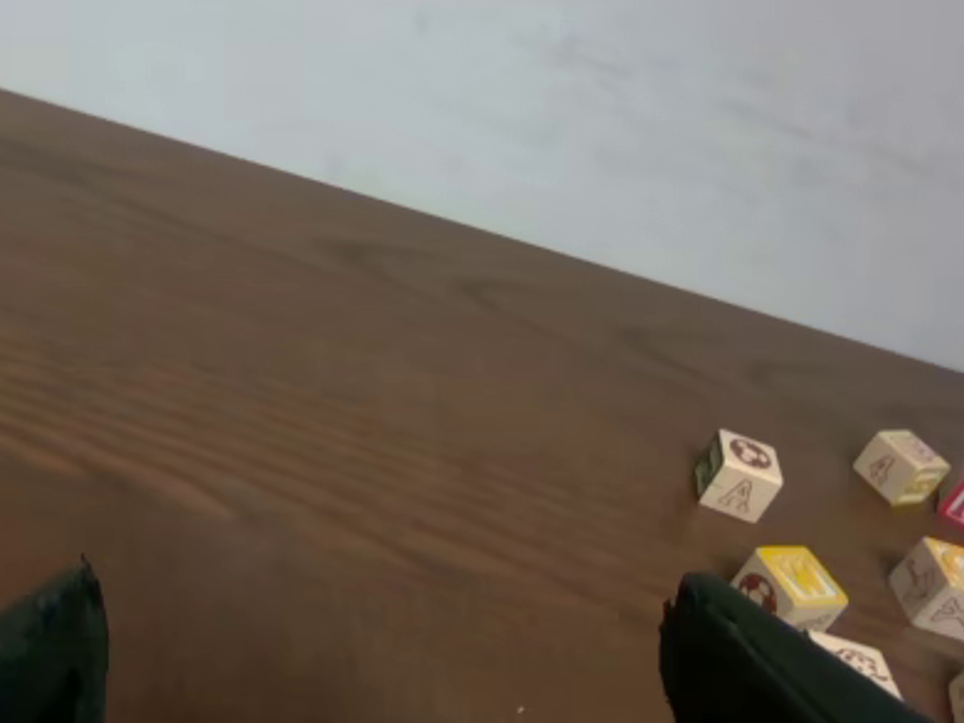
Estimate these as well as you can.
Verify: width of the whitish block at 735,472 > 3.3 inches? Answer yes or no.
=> No
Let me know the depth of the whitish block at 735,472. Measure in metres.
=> Roughly 0.385 metres
